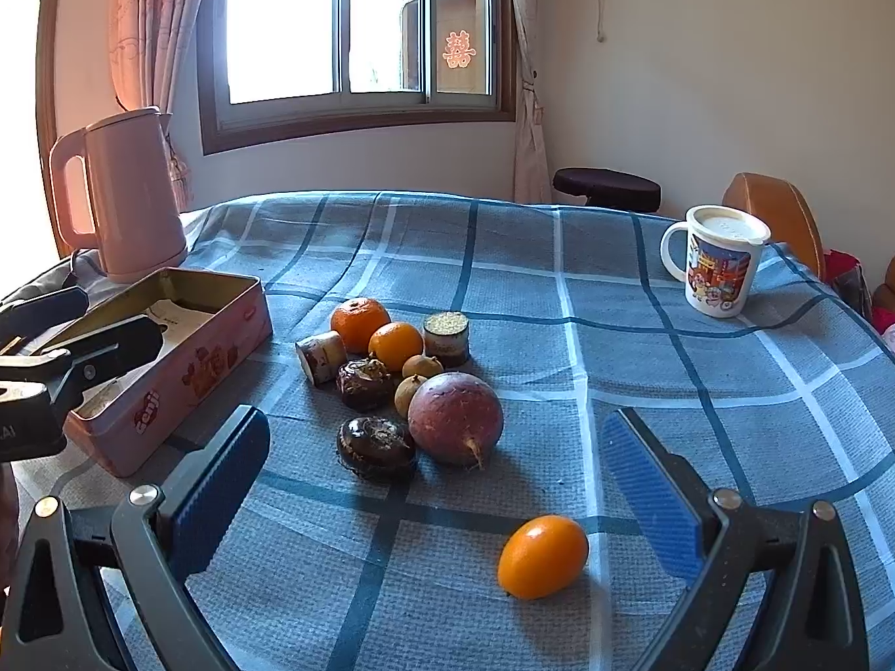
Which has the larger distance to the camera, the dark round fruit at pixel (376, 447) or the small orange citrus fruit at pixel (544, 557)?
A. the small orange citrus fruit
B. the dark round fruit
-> B.
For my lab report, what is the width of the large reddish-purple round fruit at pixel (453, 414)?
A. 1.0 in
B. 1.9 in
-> B.
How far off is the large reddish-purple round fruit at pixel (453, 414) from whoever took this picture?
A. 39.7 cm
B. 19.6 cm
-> B.
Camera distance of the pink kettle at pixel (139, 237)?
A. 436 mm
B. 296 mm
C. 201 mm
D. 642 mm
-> A.
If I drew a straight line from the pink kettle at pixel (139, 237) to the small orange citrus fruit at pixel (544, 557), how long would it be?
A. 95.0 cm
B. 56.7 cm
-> B.
